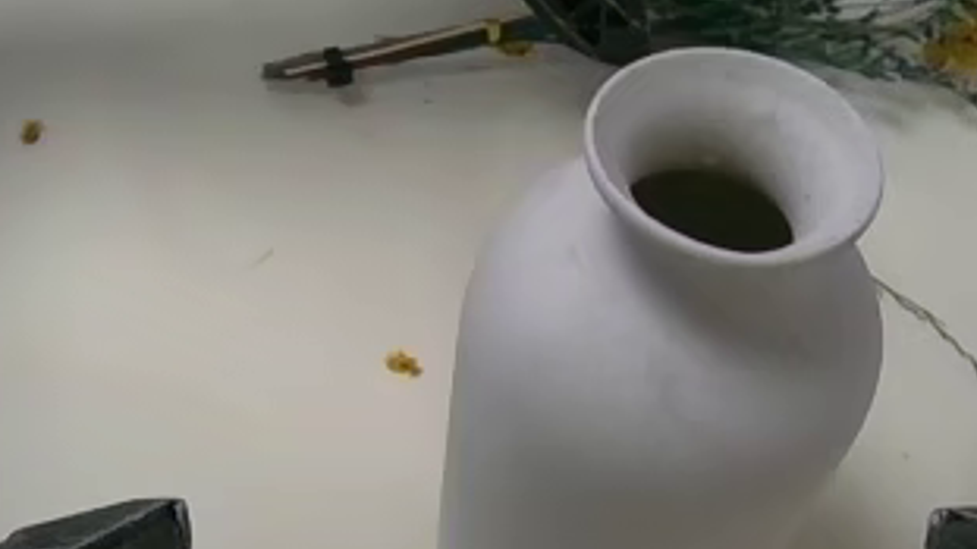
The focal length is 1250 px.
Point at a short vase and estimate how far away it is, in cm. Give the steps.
Pixel: (680, 421)
Edges: (477, 258), (827, 475)
Apparent size = sqrt((827 - 477)^2 + (475 - 258)^2) = 412 px
Real size ≈ 7.1 cm
Distance from the camera = focal length * real size / apparent size = 1250 * 7.1 / 412 = 21.5 cm
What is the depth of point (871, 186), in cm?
19.2
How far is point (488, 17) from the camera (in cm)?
39.5
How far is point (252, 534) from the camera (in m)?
0.296
